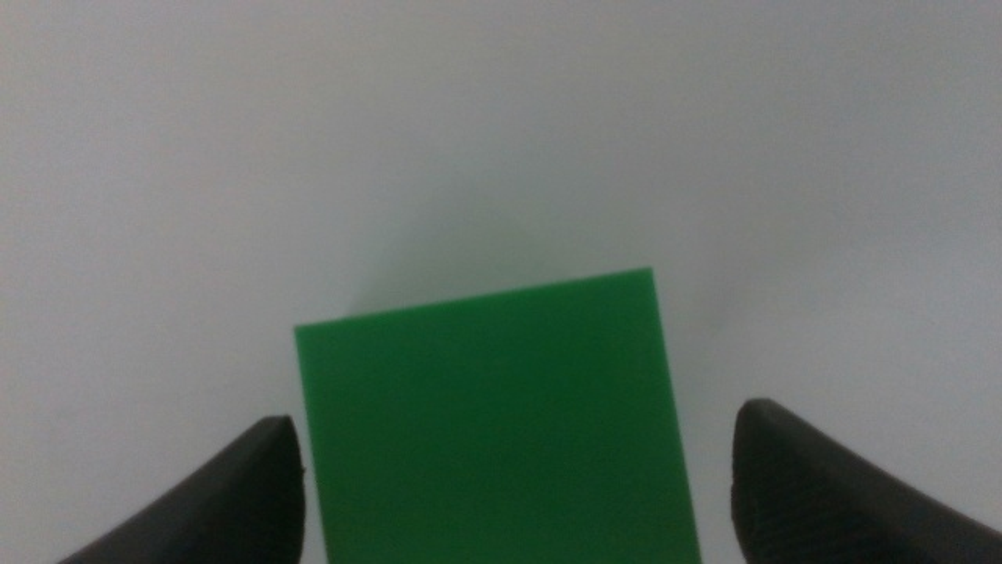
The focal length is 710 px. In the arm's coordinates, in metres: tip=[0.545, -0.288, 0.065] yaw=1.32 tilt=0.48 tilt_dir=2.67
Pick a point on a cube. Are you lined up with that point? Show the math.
Cube: pixel (493, 423)
Going straight down, the gripper lands at: (531, 455)
Error right in the picture ≈ -0.007 m
Error up in the picture ≈ 0.007 m
Picture right, in the arm's axes = (cos(yaw), sin(yaw)) = (cos(1.32), sin(1.32)) = (0.248, 0.969)
Picture up, in the arm's axes = (-sin(yaw), cos(yaw)) = (-0.969, 0.248)
Move = error right × picture right + error up × picture up = -0.007 × (0.248, 0.969) + 0.007 × (-0.969, 0.248) = (-0.009, -0.005) m
New position = tip + move = (0.545, -0.288) + (-0.009, -0.005) = (0.536, -0.293) m
Distance to move = √((-0.009)² + (-0.005)²) = 0.010 m
Lined up (within 0.02 m)? 0.010 < 0.02, so yes
